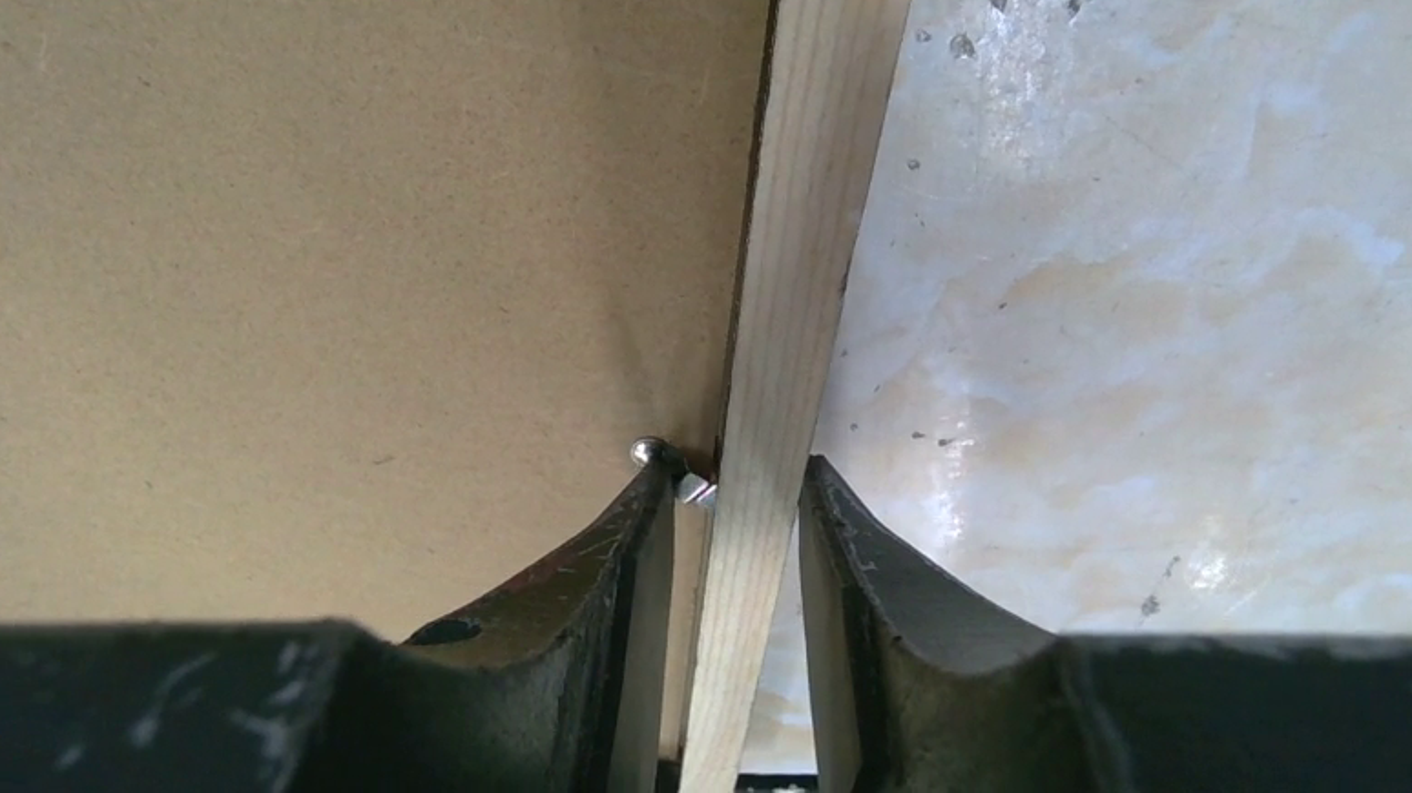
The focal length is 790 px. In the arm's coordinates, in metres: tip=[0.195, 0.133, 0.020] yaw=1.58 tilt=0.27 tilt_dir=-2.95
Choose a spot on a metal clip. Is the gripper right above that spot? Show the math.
Metal clip: pixel (695, 491)
Going straight down, the gripper lands at: (736, 469)
Gap right in the picture: about -0.008 m
Gap up in the picture: about -0.008 m
Picture right, in the arm's axes = (cos(yaw), sin(yaw)) = (cos(1.58), sin(1.58)) = (-0.009, 1.000)
Picture up, in the arm's axes = (-sin(yaw), cos(yaw)) = (-1.000, -0.009)
Move = gap right * picture right + gap up * picture up = -0.008 * (-0.009, 1.000) + (-0.008) * (-1.000, -0.009) = (0.008, -0.008) m
New position = tip + move = (0.195, 0.133) + (0.008, -0.008) = (0.203, 0.125) m
Distance to move = sqrt(0.008^2 + (-0.008)^2) = 0.011 m
Lined up (within 0.02 m)? 0.011 < 0.02, so yes
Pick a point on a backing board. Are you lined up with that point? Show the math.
Backing board: pixel (349, 190)
Going straight down, the gripper lands at: (736, 469)
Gap right in the picture: about -0.059 m
Gap up in the picture: about 0.055 m
Picture right, in the arm's axes = (cos(yaw), sin(yaw)) = (cos(1.58), sin(1.58)) = (-0.009, 1.000)
Picture up, in the arm's axes = (-sin(yaw), cos(yaw)) = (-1.000, -0.009)
Move = gap right * picture right + gap up * picture up = -0.059 * (-0.009, 1.000) + 0.055 * (-1.000, -0.009) = (-0.054, -0.059) m
New position = tip + move = (0.195, 0.133) + (-0.054, -0.059) = (0.141, 0.074) m
Distance to move = sqrt((-0.054)^2 + (-0.059)^2) = 0.080 m
Lined up (within 0.02 m)? 0.080 >= 0.02, so no
